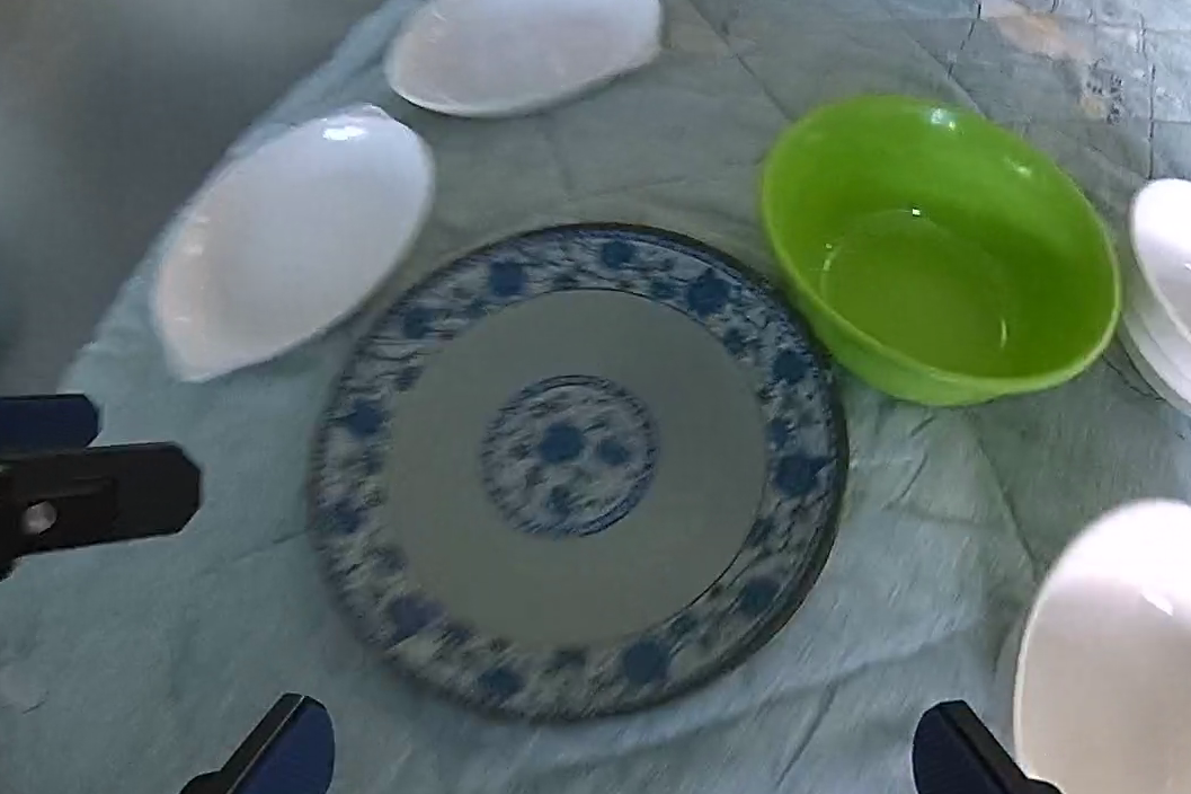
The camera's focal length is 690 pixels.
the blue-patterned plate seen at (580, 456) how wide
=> Approximately 18.7 centimetres.
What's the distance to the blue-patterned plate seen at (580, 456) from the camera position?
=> Looks like 23.2 centimetres.
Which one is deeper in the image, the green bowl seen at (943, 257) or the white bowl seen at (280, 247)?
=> Looks like the white bowl.
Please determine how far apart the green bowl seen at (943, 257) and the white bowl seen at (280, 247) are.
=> About 29.3 centimetres.
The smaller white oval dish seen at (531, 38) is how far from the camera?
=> Roughly 32.2 centimetres.
